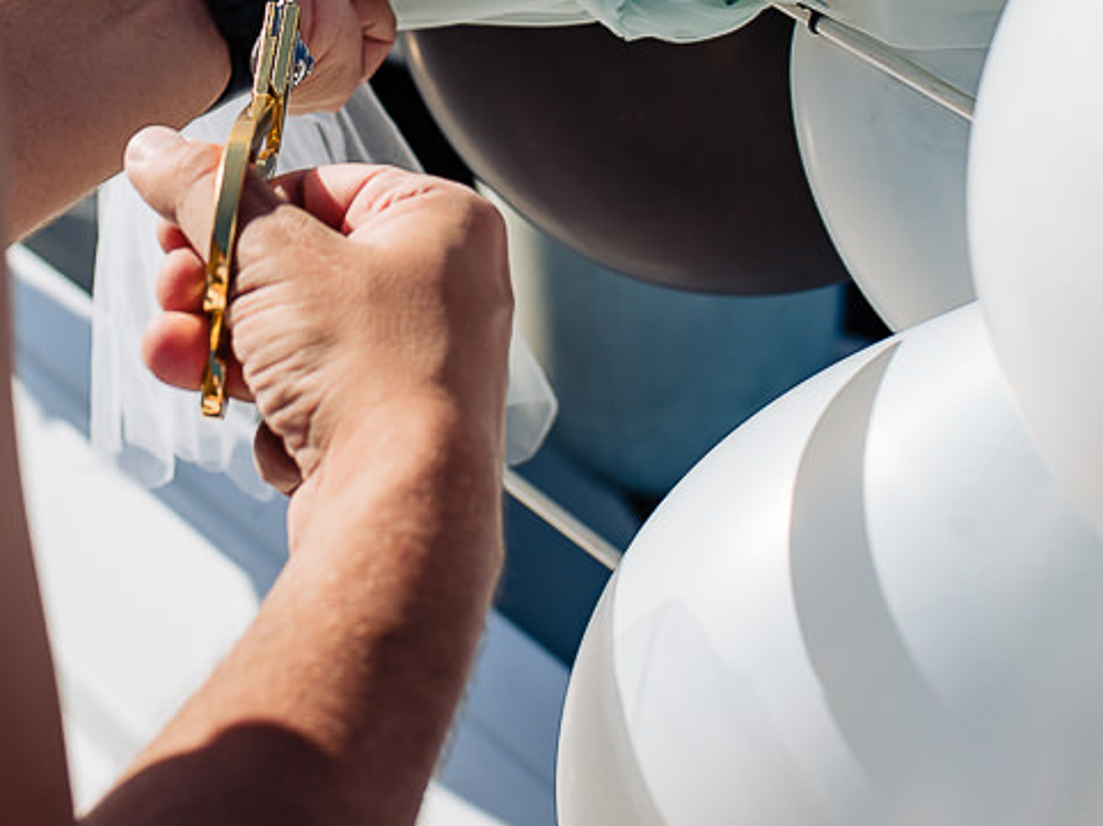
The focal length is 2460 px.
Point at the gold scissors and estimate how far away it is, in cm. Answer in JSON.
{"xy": [266, 94], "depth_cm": 68.3}
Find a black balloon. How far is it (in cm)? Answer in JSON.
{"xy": [605, 94], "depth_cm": 95.9}
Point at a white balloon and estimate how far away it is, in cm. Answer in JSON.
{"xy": [889, 172], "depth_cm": 86.4}
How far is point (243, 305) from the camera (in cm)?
64.1
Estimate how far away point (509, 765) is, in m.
1.03
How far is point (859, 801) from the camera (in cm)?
71.5
